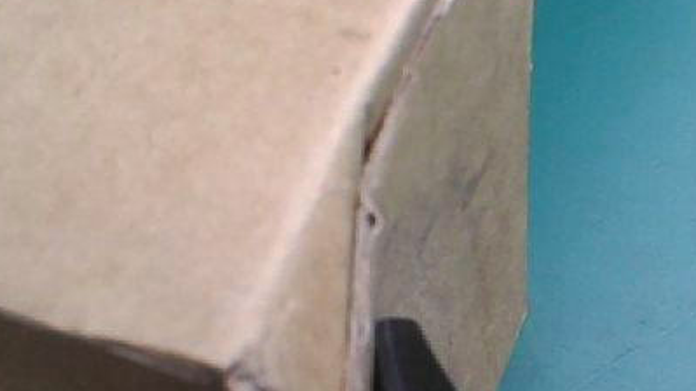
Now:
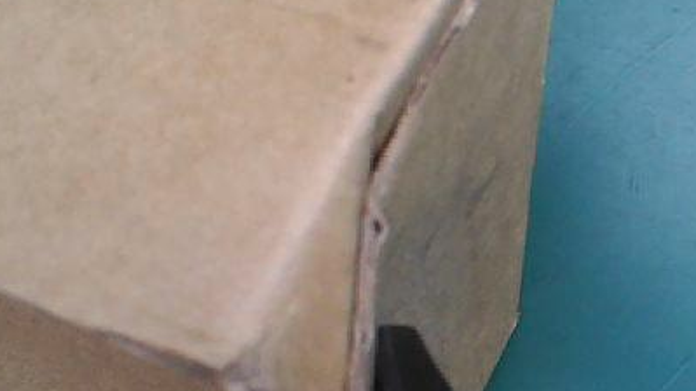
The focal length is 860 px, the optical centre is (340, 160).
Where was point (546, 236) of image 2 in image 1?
out of view
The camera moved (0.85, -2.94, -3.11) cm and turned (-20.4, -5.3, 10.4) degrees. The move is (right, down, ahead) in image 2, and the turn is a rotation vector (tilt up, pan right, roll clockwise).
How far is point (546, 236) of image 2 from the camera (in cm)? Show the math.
In image 1: out of view, so can't triangulate
Depth ≈ 27.9 cm
